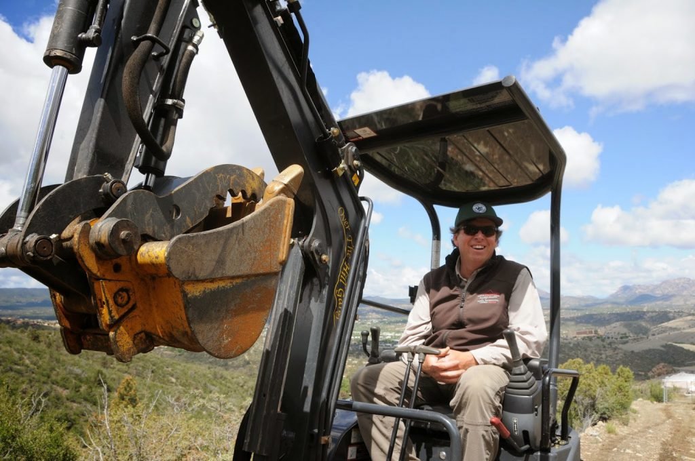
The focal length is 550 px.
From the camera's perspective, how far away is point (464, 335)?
10.9 ft

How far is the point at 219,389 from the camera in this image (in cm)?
2994

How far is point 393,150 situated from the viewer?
399cm

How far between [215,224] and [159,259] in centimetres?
52

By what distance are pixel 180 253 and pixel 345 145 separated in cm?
126

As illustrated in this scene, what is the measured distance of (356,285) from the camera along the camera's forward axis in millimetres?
2766

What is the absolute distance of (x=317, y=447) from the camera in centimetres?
241

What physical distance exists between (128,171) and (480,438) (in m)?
2.04

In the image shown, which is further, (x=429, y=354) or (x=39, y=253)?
(x=429, y=354)

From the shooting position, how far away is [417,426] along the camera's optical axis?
309 cm

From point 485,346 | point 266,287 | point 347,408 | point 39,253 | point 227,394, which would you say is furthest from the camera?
point 227,394

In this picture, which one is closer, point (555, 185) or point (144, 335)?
point (144, 335)

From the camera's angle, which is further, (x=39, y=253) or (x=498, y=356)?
(x=498, y=356)

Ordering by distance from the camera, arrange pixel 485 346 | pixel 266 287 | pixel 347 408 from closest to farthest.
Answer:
pixel 266 287, pixel 347 408, pixel 485 346

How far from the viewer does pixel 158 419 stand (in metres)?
16.5

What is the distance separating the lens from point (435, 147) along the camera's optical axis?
13.0ft

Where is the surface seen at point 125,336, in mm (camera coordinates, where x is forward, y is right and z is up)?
(1747, -705, -337)

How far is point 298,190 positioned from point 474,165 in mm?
1970

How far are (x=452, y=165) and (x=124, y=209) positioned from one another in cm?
290

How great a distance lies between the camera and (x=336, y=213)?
273 centimetres

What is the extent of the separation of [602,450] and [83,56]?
19.1 meters

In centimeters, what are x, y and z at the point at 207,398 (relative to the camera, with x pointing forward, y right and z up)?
(2555, -650, -783)

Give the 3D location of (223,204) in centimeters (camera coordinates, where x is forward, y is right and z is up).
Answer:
(222, -50, 11)
